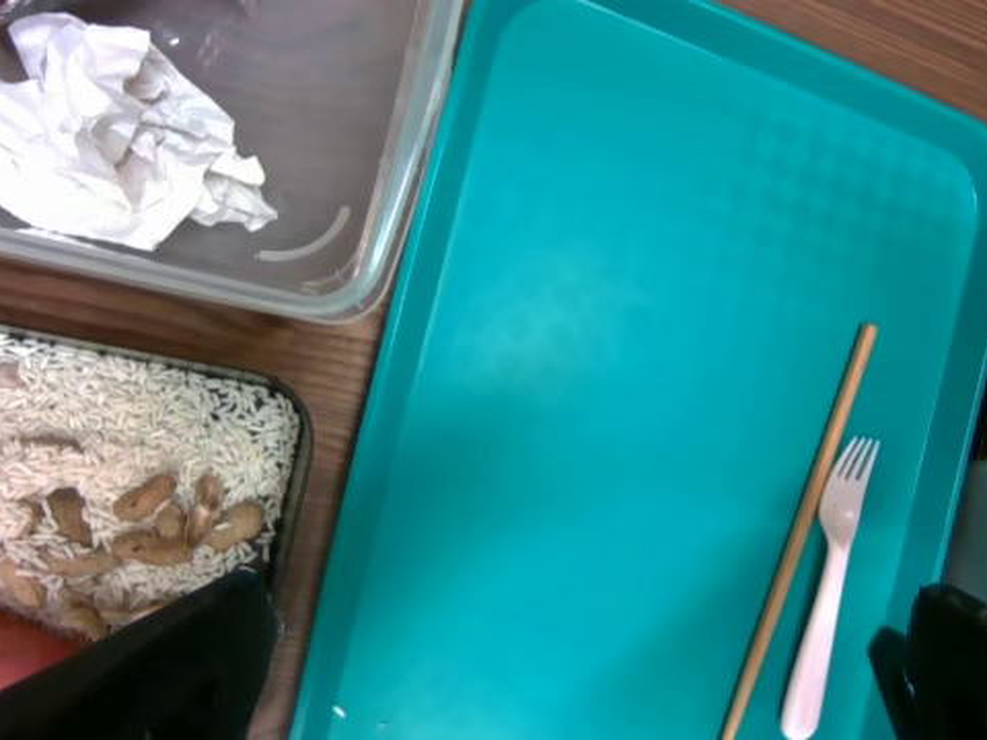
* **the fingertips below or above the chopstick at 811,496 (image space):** below
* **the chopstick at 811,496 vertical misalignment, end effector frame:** down: 13.3 centimeters
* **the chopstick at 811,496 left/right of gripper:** right
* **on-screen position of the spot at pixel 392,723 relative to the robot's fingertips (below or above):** below
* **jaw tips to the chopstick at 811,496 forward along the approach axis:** 20.5 centimeters
